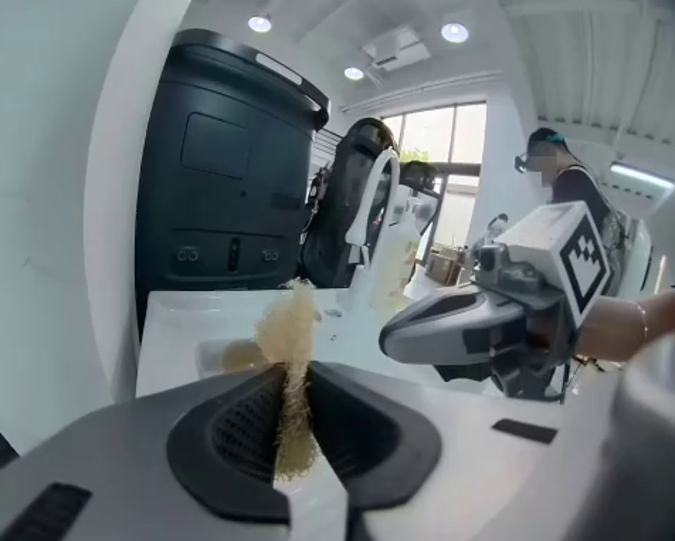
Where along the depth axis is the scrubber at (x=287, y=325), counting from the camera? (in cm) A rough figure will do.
Roughly 10 centimeters.
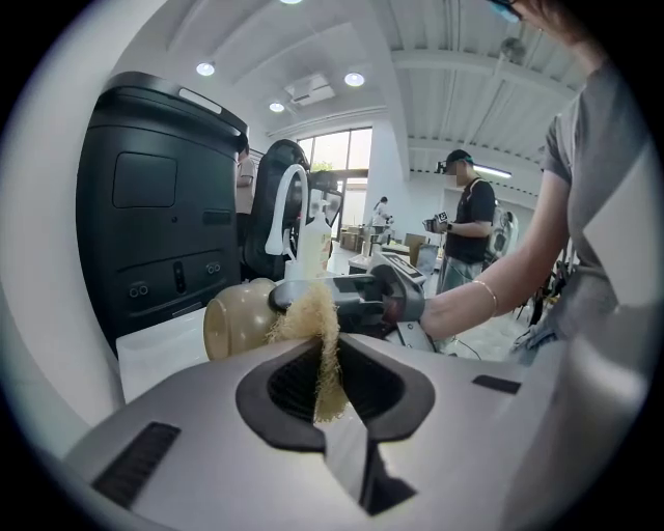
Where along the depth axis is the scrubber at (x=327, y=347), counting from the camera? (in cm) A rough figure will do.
Roughly 10 centimeters.
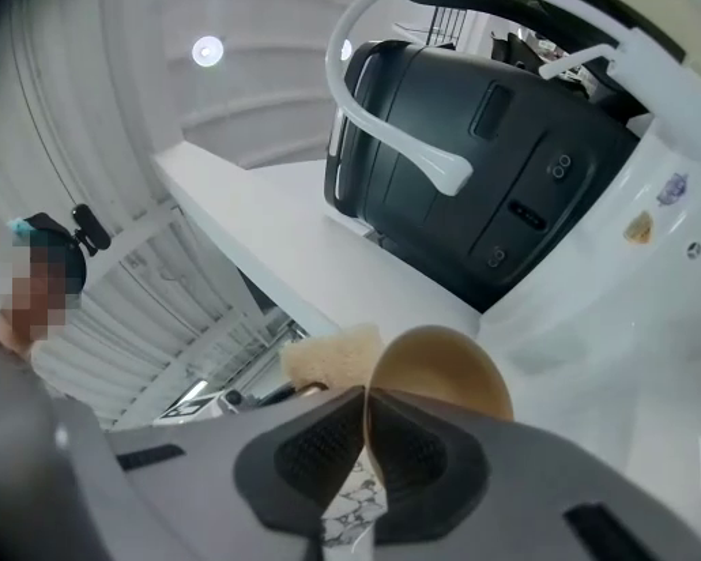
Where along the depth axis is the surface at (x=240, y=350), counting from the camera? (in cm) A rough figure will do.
Roughly 329 centimeters.
